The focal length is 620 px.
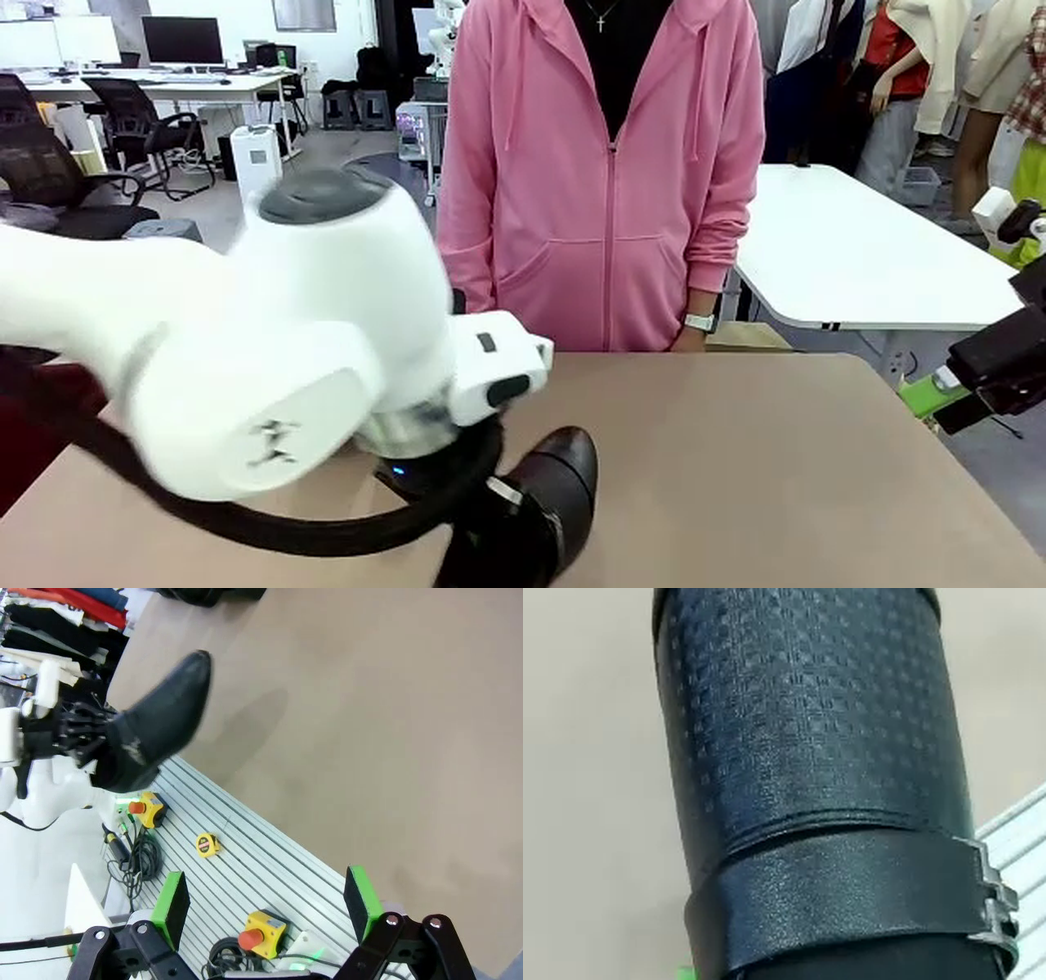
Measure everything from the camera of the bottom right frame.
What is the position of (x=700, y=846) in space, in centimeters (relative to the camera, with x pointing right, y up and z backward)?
(-1.7, -1.2, -12.2)

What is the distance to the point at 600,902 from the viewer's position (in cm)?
30.4

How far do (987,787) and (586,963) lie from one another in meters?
0.237

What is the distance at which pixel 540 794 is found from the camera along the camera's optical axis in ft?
0.987

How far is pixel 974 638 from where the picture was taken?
0.330 m

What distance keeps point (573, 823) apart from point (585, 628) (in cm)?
10.2

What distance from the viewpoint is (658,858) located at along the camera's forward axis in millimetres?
308

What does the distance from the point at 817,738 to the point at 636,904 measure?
21.8cm

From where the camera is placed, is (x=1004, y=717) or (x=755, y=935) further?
(x=1004, y=717)

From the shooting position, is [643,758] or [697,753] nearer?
[697,753]

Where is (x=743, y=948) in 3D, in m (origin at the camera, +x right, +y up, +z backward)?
(-0.007, -0.028, -0.104)

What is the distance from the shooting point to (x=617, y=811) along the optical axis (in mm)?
306

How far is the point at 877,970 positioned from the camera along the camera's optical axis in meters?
0.100

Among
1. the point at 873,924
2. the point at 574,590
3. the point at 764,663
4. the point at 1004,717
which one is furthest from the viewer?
the point at 1004,717

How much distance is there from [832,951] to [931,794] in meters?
0.039

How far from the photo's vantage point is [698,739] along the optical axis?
0.126 m

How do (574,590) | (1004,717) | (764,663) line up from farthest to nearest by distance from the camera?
(1004,717), (574,590), (764,663)

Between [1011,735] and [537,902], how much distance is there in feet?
0.897

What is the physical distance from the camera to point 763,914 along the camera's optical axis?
0.105m

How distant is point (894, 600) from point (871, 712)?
31mm

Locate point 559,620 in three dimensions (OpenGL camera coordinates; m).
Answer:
(-0.115, 0.087, -0.302)

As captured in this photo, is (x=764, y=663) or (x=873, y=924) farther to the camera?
(x=764, y=663)

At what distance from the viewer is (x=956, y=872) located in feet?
0.370
